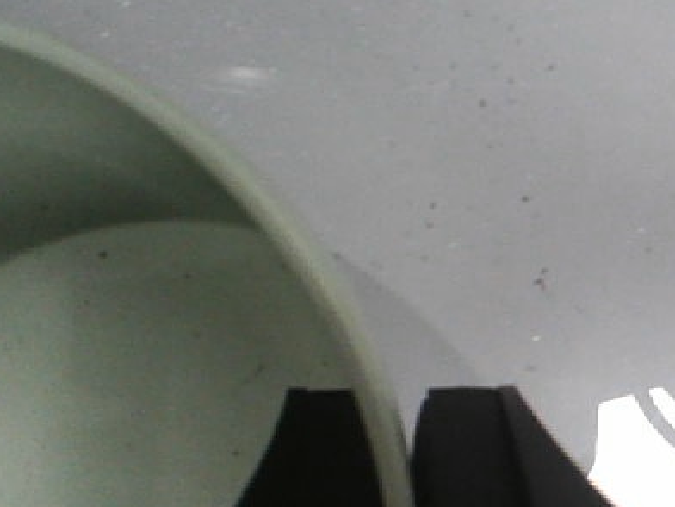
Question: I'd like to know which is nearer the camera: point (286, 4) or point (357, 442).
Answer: point (357, 442)

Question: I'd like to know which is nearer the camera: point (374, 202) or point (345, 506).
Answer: point (345, 506)

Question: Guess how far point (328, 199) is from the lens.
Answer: 16.6 cm

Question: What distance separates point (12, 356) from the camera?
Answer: 16.0 cm

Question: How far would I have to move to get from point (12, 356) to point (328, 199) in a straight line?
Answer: 6.4 cm

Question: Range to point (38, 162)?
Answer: 14.9 cm

